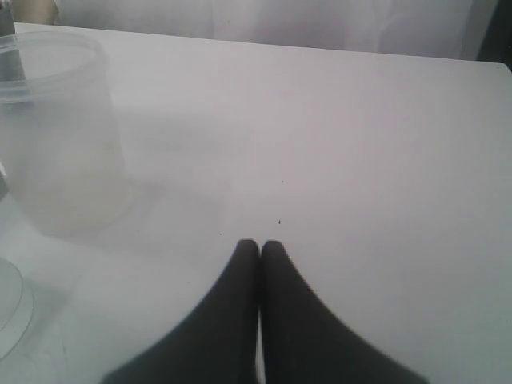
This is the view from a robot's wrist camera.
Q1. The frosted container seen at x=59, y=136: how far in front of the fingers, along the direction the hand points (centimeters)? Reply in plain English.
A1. The gripper's remaining advance to be level with the frosted container seen at x=59, y=136 is 15.5 centimeters.

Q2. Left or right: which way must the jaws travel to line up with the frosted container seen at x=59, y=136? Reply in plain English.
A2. The frosted container seen at x=59, y=136 is positioned to the gripper's left.

